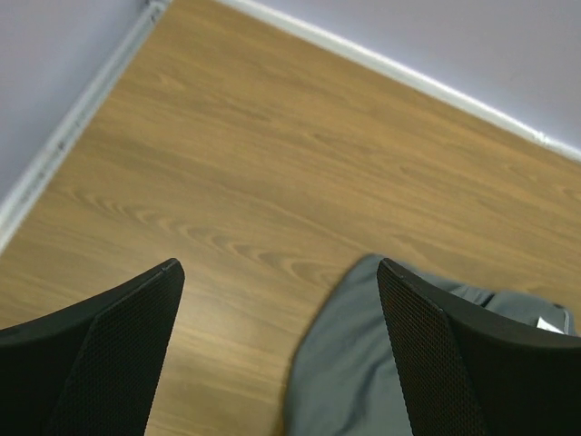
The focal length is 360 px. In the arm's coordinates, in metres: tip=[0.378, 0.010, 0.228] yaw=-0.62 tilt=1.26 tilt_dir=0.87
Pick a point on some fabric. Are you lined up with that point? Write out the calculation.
Fabric: pixel (343, 391)
Spot straight below the gripper: (231, 322)
Error right in the picture ≈ 0.104 m
Error up in the picture ≈ -0.061 m
Picture right, in the arm's axes = (cos(yaw), sin(yaw)) = (cos(-0.62), sin(-0.62)) = (0.814, -0.581)
Picture up, in the arm's axes = (-sin(yaw), cos(yaw)) = (0.581, 0.814)
Move = error right * picture right + error up * picture up = 0.104 * (0.814, -0.581) + (-0.061) * (0.581, 0.814) = (0.049, -0.110) m
Target = tip + move = (0.378, 0.010) + (0.049, -0.110) = (0.427, -0.100) m
Distance to move = sqrt(0.049^2 + (-0.110)^2) = 0.120 m
Lined up (within 0.02 m)? 0.120 >= 0.02, so no
